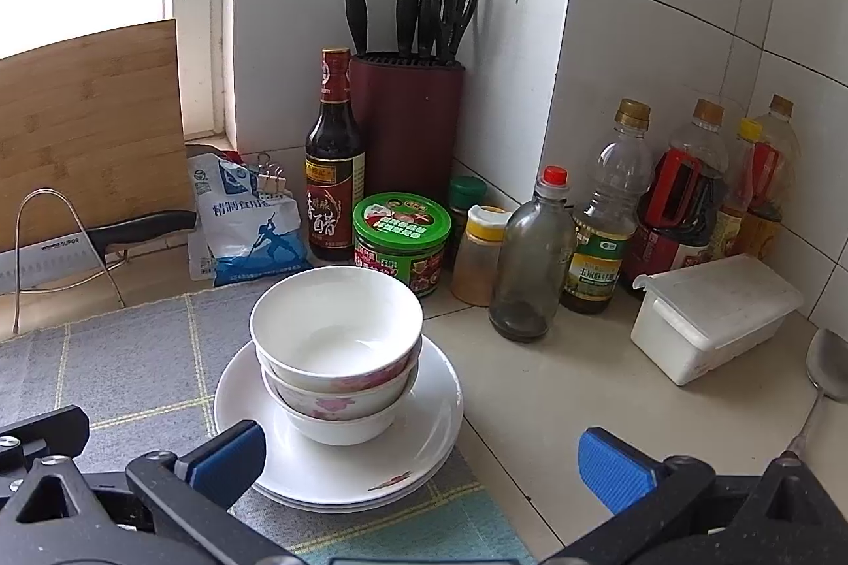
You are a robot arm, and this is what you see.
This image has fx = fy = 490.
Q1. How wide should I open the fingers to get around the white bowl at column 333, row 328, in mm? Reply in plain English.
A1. The estimated width of the white bowl at column 333, row 328 is 109mm.

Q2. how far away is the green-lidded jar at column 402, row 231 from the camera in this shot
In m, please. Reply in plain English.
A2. Measured from the camera, the green-lidded jar at column 402, row 231 is 0.487m away.

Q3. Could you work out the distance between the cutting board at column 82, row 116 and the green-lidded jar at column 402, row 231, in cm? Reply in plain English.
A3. Measured in 3D, the distance from the cutting board at column 82, row 116 to the green-lidded jar at column 402, row 231 is 38.0cm.

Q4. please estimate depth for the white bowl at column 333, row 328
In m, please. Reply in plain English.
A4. Along the camera's viewing axis, the white bowl at column 333, row 328 is 0.347m out.

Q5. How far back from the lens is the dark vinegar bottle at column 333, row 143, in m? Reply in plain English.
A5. From where the picture was taken, the dark vinegar bottle at column 333, row 143 is about 0.495m away.

